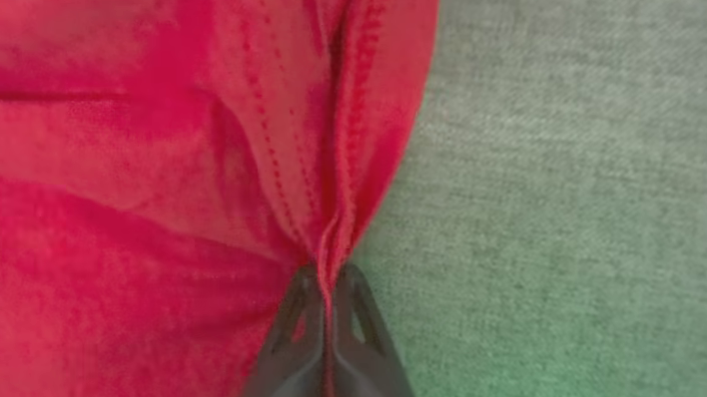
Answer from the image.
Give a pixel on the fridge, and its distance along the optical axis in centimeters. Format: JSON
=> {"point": null, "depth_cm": null}
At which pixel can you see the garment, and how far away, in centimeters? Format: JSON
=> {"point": [82, 134], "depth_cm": 9}
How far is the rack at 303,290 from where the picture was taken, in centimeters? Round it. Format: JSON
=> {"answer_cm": null}
